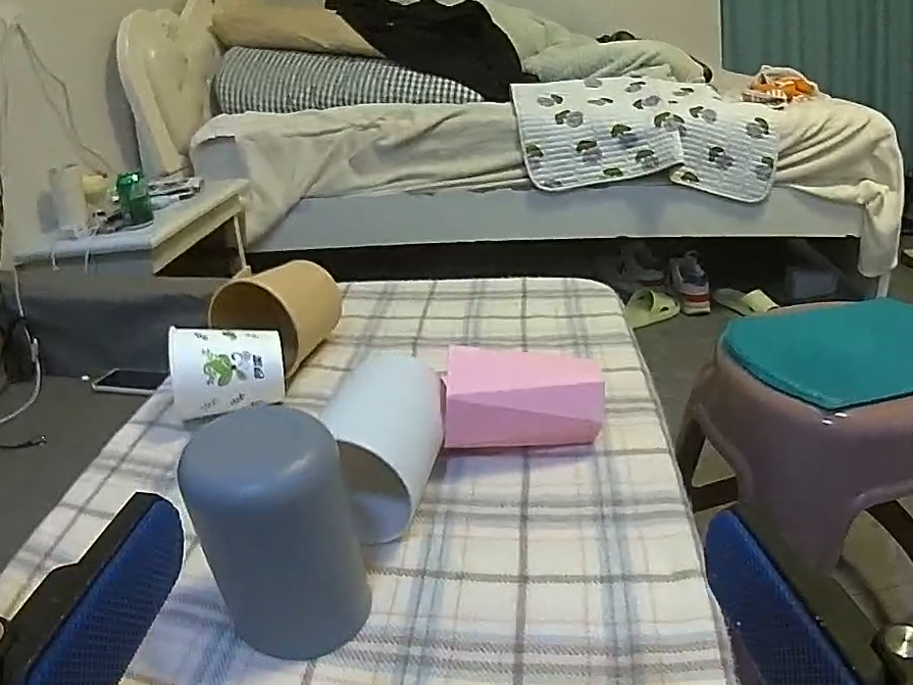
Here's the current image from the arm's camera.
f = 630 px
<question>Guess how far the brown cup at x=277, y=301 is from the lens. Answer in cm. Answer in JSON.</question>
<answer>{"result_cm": 48.9}</answer>
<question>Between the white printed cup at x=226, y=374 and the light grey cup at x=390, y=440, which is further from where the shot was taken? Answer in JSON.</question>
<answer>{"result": "white printed cup"}</answer>
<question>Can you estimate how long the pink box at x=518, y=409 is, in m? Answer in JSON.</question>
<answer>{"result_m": 0.097}</answer>
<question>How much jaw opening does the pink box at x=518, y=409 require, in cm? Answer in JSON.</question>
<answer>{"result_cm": 5.8}</answer>
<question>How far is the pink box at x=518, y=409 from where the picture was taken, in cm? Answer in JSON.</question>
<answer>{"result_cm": 36.4}</answer>
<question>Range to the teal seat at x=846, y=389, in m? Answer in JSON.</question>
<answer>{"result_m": 0.484}</answer>
